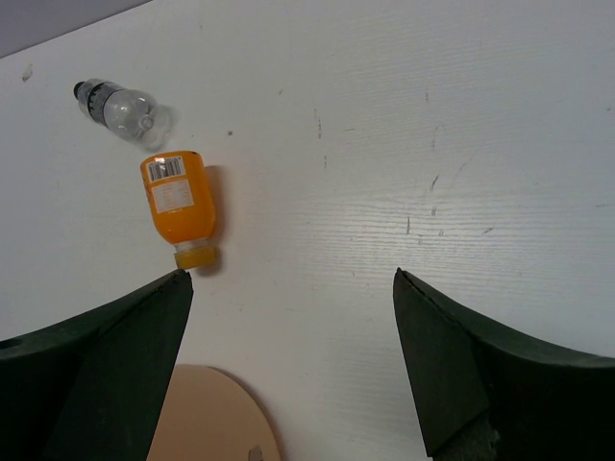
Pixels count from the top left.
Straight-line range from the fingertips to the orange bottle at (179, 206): 25.8 cm.
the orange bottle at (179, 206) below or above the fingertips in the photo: Above.
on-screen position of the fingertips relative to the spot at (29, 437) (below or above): Above.
